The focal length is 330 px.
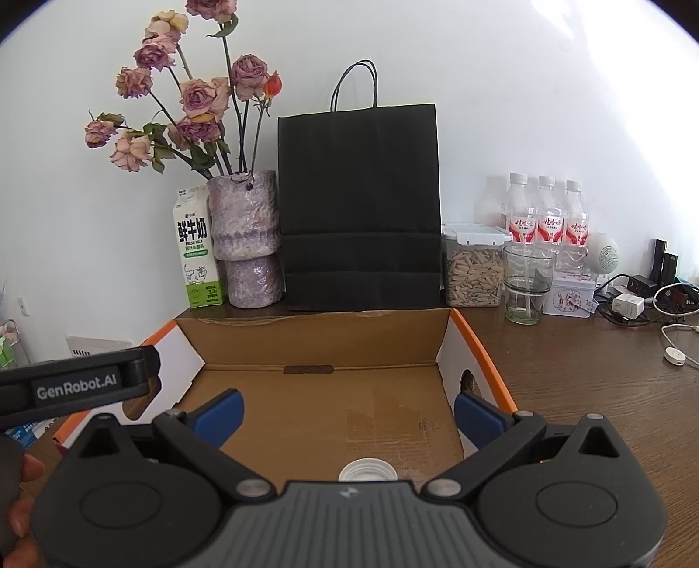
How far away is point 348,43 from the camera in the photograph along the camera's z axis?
45.2cm

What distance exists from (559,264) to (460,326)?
369mm

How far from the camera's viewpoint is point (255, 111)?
48.0 cm

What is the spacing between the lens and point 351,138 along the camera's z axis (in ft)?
1.472

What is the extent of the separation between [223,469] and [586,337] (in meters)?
0.504

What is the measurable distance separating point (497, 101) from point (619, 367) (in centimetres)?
49.4

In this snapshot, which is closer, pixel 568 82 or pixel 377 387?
pixel 377 387

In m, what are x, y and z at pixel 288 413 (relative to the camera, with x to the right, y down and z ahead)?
(-0.060, 0.096, 0.308)

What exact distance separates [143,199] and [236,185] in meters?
0.359

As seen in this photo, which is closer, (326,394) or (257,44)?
(326,394)

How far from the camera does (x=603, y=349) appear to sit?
1.168 feet

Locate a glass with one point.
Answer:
(527, 282)

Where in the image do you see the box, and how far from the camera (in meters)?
(315, 337), 0.358 meters

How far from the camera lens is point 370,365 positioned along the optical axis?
370 mm

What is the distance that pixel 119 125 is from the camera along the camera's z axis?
406mm

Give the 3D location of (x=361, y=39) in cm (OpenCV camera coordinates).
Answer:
(2.2, -51.8, 44.4)

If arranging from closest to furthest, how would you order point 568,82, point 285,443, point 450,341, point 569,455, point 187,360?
point 569,455, point 285,443, point 450,341, point 187,360, point 568,82

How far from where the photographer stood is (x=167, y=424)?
0.250ft

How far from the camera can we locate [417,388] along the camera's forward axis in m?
0.329

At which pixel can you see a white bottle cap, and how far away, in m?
(368, 470), 0.224 m
